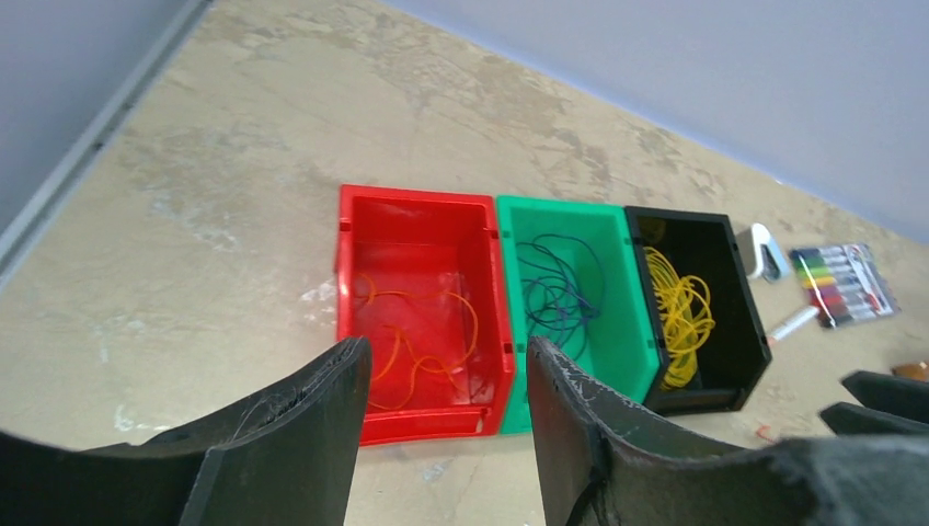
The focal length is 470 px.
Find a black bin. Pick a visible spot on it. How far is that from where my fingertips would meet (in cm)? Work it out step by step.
Where the fingertips would meet: at (446, 347), depth ≈ 14.8 cm
Black bin: at (691, 236), depth ≈ 47.0 cm
Ahead = object depth - fingertip depth = 47.0 - 14.8 = 32.2 cm
Right of the fingertips ≈ 22.9 cm
Down from the fingertips ≈ -5.6 cm
Straight-line distance = √(ahead² + right² + down²) = √(32.2² + 22.9² + (-5.6)²) = 39.9 cm
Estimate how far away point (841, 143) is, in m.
0.567
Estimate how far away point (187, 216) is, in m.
0.375
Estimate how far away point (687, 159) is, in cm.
58.4
